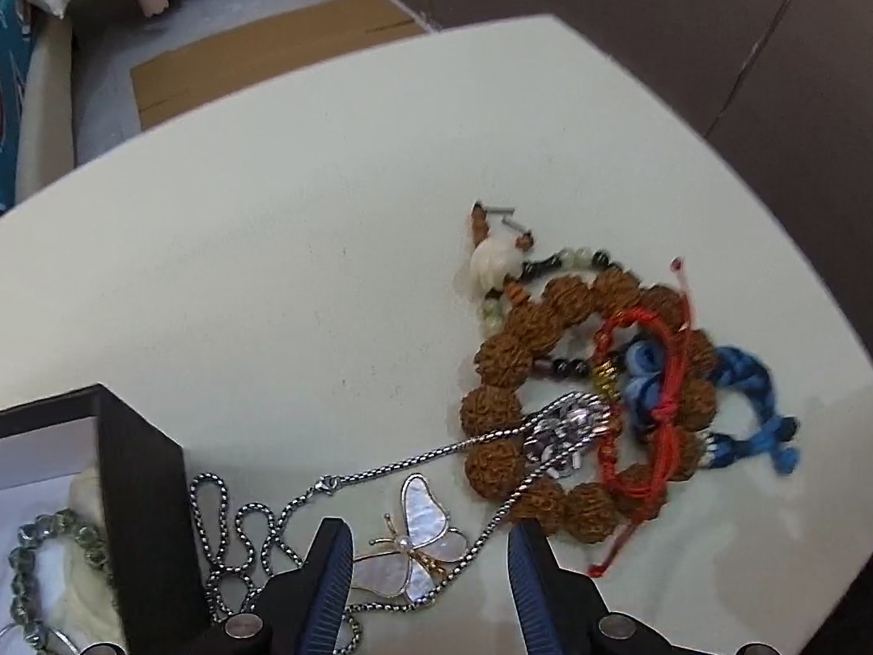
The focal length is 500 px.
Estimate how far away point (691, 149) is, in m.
0.22
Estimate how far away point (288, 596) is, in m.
0.09
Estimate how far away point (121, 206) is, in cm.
18.7
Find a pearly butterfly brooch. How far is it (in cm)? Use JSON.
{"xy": [421, 554], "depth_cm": 15.0}
